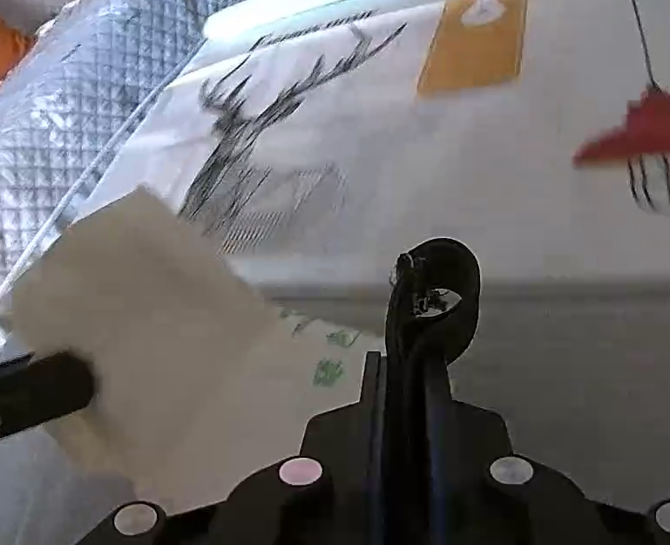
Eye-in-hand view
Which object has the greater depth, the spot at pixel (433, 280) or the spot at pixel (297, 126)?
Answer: The spot at pixel (297, 126)
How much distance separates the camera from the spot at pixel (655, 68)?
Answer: 20.6 centimetres
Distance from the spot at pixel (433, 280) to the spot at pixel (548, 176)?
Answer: 10.7 centimetres
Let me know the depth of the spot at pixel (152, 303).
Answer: 17.2 centimetres
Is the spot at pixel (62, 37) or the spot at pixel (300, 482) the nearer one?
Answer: The spot at pixel (300, 482)
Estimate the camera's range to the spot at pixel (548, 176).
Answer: 20.2 centimetres
